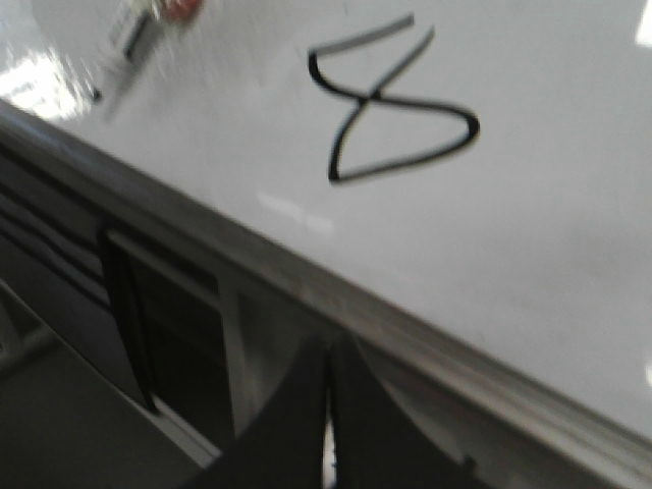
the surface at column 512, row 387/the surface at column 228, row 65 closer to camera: The surface at column 512, row 387
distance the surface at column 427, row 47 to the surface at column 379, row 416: 16.9 cm
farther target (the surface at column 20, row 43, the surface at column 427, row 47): The surface at column 20, row 43
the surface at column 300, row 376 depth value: 9.1 cm
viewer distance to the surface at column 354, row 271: 20.3 cm
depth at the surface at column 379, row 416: 7.7 cm
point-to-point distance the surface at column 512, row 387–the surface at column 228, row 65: 20.1 cm
